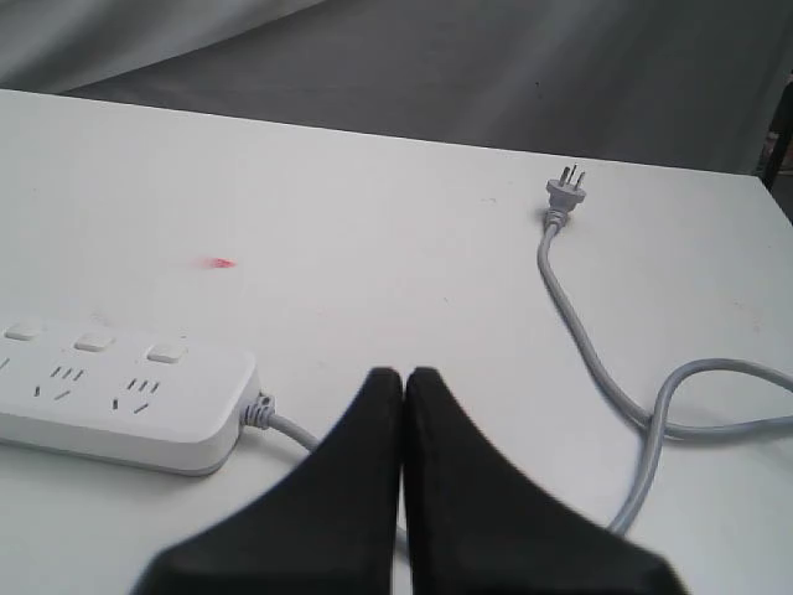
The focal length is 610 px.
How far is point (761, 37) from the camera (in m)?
1.065
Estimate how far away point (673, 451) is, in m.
0.336
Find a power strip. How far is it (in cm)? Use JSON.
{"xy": [130, 397], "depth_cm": 30.0}
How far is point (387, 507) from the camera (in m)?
0.070
